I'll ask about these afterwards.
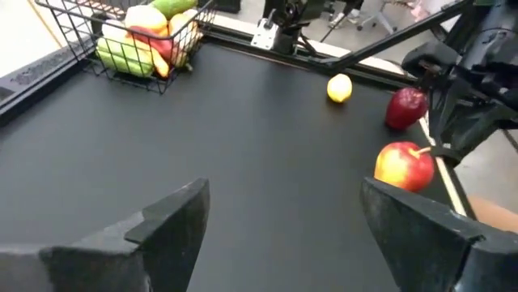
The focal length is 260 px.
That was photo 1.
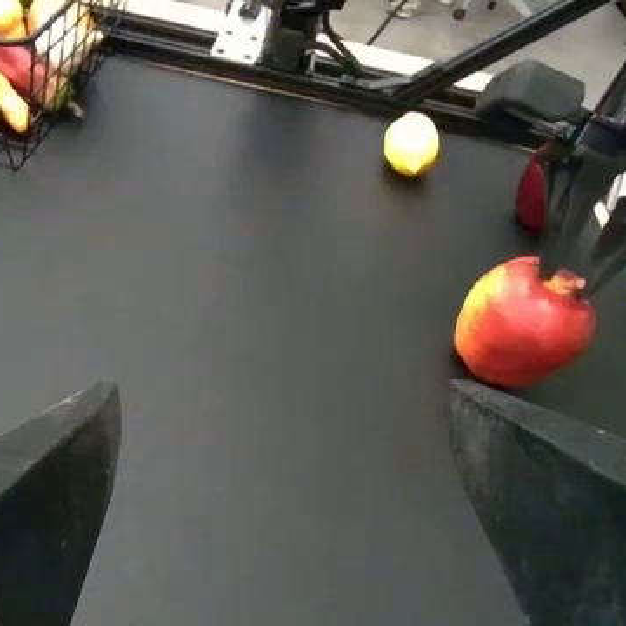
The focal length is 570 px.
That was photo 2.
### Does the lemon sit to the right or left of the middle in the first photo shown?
right

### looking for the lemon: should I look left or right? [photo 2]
right

